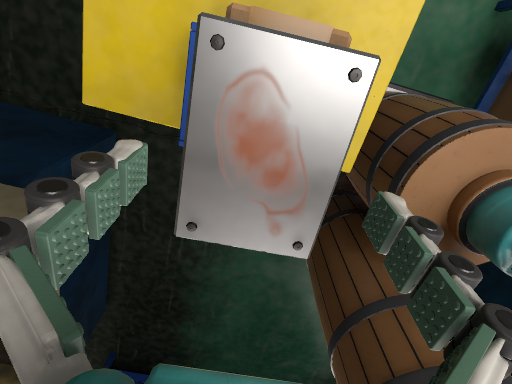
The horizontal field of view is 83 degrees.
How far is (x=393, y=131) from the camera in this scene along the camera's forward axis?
0.754 m

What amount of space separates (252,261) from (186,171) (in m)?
1.521

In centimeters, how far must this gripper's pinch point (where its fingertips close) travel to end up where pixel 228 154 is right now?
4.0

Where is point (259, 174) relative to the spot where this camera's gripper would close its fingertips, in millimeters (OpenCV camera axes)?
(-1, -8, 34)

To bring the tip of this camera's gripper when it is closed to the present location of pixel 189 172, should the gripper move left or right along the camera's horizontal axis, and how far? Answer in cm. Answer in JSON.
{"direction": "left", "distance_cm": 4.5}

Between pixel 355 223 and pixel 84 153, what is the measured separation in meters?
0.989

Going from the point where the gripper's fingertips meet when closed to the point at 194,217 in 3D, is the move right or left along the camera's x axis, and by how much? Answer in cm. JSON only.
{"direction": "left", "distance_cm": 4.5}

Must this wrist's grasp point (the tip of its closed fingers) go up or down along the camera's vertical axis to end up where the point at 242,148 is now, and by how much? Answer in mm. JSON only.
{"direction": "up", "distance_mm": 24}

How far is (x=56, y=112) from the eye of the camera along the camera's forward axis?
4.241 ft

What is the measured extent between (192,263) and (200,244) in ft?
0.470

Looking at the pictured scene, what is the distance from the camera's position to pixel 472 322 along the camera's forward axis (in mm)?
89

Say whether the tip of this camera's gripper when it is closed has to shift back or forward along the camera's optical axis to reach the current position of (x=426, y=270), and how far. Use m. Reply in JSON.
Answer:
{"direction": "back", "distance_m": 0.034}

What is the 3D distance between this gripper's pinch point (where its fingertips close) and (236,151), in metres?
0.038

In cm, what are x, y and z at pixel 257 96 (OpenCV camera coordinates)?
(0.1, -5.4, 16.4)

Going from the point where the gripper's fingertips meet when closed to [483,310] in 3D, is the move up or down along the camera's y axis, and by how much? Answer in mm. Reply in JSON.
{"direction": "down", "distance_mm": 38}

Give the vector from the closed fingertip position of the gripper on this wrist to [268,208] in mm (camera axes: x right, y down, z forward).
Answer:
(5, 14, 45)

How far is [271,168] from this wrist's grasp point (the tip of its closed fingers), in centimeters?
3.5

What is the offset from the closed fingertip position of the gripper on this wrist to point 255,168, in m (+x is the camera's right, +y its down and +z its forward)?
(-0.003, -0.012, 0.033)

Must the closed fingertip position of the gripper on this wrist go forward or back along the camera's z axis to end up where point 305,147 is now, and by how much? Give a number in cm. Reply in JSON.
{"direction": "forward", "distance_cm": 2.7}

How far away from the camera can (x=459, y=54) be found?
1.188 metres
